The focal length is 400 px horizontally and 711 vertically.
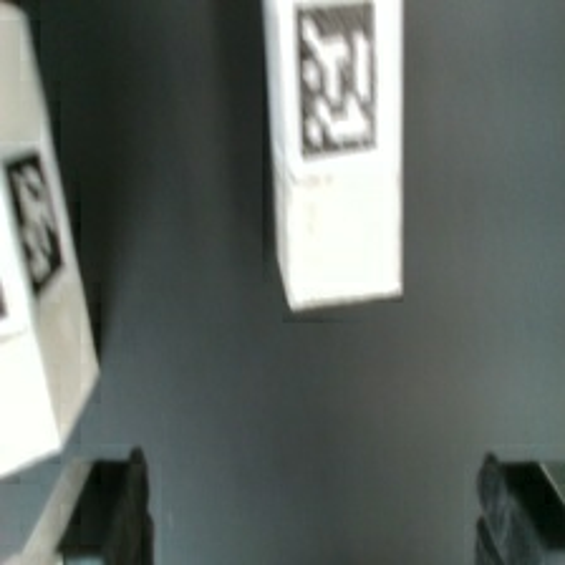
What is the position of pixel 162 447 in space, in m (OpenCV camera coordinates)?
(-0.042, 0.032, 0.136)

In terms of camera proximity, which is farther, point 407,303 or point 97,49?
point 407,303

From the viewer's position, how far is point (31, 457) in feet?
0.325

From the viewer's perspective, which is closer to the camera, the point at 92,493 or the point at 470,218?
the point at 92,493

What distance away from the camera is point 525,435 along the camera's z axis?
0.152 metres

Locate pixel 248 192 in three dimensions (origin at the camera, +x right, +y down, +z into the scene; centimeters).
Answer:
(-1.2, -1.5, 12.7)

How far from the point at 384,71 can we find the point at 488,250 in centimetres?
6.8

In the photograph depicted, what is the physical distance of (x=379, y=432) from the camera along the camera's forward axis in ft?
0.474

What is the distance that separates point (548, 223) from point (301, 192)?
9.8 cm

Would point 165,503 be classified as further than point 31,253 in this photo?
Yes

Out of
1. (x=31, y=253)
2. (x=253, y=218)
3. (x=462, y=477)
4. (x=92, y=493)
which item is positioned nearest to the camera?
(x=92, y=493)

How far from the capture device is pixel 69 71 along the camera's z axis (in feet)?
0.379

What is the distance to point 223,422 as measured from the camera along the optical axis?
5.39 inches

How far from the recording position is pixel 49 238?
4.29 inches

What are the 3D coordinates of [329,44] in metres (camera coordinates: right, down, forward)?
(0.010, -0.031, 0.094)

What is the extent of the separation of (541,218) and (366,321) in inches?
2.54

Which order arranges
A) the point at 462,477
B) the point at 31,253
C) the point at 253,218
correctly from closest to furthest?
the point at 31,253, the point at 253,218, the point at 462,477

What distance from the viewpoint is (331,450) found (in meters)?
0.143

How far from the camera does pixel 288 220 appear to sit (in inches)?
3.93

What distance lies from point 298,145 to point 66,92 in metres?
0.071

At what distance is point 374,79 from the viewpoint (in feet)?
0.315

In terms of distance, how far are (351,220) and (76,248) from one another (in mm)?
84

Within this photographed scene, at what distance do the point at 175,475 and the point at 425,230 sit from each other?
98 mm
